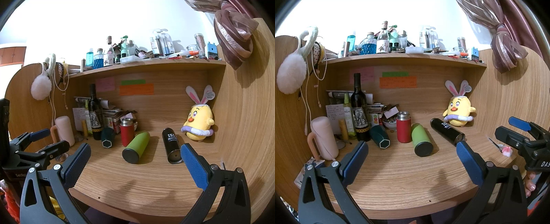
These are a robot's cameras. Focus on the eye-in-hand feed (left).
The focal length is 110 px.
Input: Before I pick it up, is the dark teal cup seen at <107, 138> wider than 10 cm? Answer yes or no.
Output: No.
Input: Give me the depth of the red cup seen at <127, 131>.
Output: 44.0 cm.
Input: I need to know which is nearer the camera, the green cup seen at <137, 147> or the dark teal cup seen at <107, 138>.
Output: The green cup.
